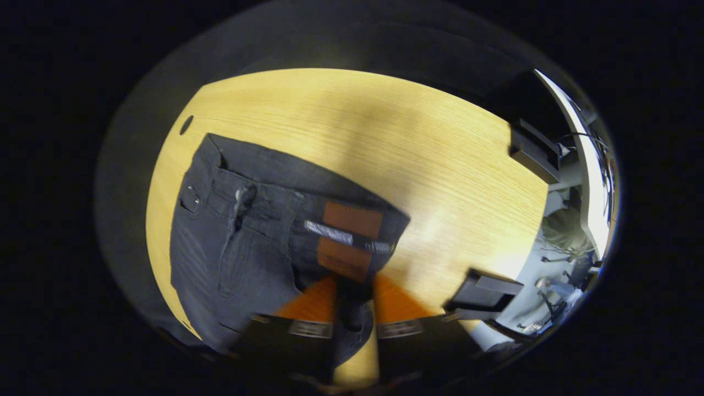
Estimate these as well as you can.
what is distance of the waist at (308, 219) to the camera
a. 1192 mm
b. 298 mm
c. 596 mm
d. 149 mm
d.
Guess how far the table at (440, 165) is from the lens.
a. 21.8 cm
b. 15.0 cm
b.
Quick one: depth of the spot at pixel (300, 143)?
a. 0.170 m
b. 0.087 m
a.
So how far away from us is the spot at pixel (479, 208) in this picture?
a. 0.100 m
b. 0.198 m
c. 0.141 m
c.
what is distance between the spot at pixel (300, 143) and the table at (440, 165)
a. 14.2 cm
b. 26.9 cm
a.
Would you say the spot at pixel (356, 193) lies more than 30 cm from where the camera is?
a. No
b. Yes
a.
